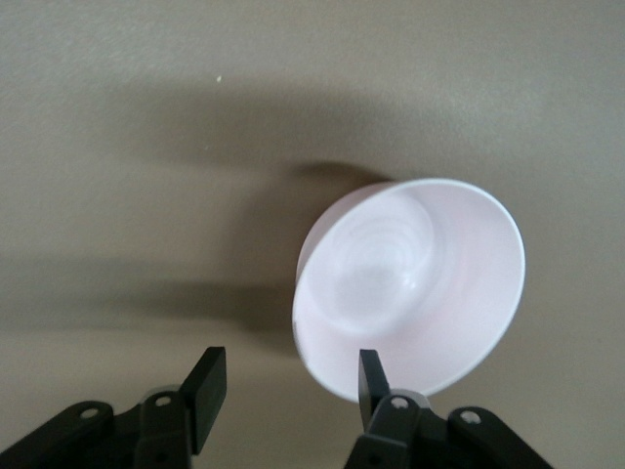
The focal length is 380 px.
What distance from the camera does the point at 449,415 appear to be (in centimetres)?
11.0

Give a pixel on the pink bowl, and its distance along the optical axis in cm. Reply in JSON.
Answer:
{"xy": [410, 283], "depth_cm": 21.6}

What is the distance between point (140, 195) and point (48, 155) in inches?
1.54

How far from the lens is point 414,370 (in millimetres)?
209

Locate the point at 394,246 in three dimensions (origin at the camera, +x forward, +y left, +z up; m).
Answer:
(0.206, -0.043, -0.004)

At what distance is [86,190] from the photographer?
0.551 ft

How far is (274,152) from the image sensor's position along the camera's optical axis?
184mm

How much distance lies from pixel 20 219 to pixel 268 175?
0.364ft

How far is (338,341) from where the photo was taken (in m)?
0.206

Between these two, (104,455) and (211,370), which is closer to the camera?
(104,455)

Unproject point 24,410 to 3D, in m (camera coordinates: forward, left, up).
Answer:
(0.195, 0.150, -0.089)

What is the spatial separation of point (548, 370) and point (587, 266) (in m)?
0.088

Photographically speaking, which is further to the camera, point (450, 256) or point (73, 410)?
point (450, 256)

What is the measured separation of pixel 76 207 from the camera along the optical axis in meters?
0.169

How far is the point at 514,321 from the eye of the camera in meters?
0.263

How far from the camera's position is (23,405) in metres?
0.194

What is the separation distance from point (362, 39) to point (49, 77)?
0.443ft

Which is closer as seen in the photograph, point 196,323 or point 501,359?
point 196,323
